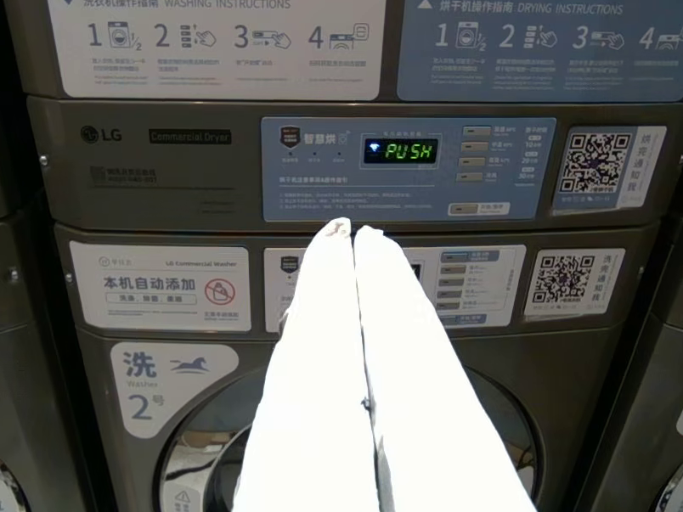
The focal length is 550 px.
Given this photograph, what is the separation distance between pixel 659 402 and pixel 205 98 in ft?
2.176

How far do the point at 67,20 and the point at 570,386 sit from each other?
2.244 ft

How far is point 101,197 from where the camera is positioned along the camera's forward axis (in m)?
0.529

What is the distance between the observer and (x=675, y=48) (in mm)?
533

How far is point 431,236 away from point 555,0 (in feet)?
0.765

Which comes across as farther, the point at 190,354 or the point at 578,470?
the point at 578,470

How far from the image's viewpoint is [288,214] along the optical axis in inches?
21.70

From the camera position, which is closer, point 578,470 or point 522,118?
point 522,118

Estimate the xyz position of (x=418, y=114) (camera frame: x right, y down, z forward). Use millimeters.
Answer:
(69, -129, 522)

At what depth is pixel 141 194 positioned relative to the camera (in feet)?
1.738

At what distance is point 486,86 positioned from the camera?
51.9cm

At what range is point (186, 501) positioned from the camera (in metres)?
0.728

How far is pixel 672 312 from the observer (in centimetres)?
68.4

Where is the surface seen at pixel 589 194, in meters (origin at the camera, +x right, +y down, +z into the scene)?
(0.253, -0.062, 0.592)

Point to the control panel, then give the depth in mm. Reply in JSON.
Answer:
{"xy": [408, 168], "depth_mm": 544}

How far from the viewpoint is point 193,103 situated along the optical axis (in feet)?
1.625

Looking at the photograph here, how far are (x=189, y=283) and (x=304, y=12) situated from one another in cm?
28.6

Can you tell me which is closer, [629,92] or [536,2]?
[536,2]
